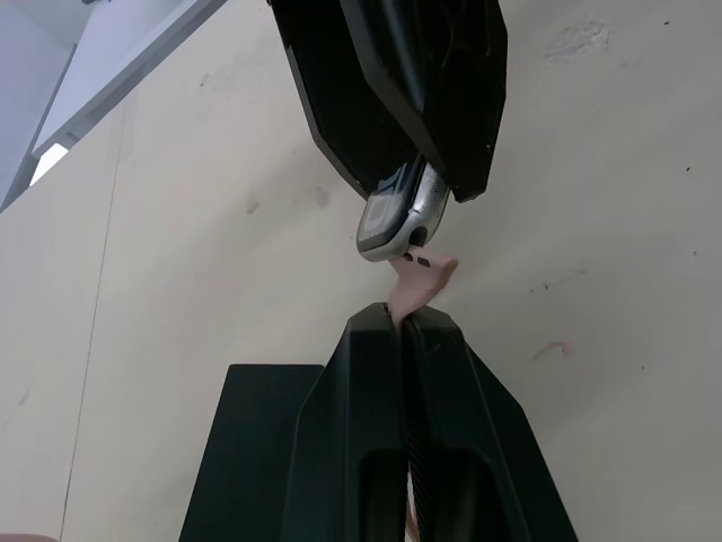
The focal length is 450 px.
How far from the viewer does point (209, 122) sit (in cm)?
37.5

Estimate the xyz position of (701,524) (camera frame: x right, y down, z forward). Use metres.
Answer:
(0.076, 0.056, 0.098)

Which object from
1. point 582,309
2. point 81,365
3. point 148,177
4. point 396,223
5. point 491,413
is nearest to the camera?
point 491,413

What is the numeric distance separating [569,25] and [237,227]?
20.1 cm

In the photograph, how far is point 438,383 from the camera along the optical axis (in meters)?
0.067

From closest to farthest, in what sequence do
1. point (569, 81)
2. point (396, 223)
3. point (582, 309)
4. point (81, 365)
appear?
point (396, 223) → point (582, 309) → point (569, 81) → point (81, 365)

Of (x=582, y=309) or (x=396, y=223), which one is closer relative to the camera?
(x=396, y=223)

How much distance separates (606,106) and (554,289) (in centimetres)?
7.8

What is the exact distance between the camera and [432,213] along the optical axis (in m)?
0.087

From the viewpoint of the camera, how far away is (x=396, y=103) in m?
0.072

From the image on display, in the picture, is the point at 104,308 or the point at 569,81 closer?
the point at 569,81

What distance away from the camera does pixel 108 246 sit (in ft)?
1.206

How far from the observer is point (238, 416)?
0.183 meters

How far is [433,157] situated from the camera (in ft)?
0.253

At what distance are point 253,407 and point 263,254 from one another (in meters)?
0.087

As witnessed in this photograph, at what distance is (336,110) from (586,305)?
9.4 cm

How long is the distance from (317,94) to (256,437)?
0.130 metres

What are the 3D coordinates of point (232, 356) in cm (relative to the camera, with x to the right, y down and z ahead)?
(-6.1, 4.1, 21.4)

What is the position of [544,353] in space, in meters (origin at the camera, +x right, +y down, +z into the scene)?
(0.057, 0.025, 0.136)

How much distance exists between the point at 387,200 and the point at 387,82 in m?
0.031

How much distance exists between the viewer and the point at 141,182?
0.396 meters

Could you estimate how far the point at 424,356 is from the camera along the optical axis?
0.233 feet

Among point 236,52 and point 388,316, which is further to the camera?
point 236,52
